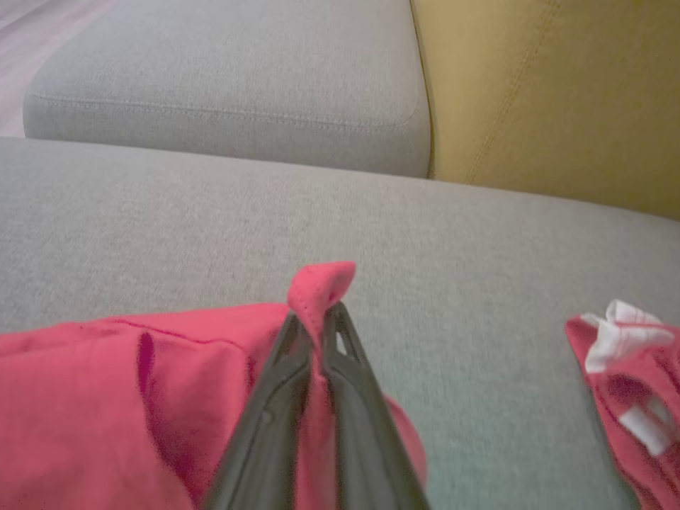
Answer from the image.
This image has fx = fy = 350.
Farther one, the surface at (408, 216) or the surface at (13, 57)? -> surface at (13, 57)
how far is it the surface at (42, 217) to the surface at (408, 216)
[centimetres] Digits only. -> 26.2
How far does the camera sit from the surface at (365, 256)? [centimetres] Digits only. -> 23.2
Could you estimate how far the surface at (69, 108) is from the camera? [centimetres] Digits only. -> 41.8
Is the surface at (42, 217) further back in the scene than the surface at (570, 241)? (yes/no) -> No.
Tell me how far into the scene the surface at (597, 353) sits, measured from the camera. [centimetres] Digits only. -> 18.2
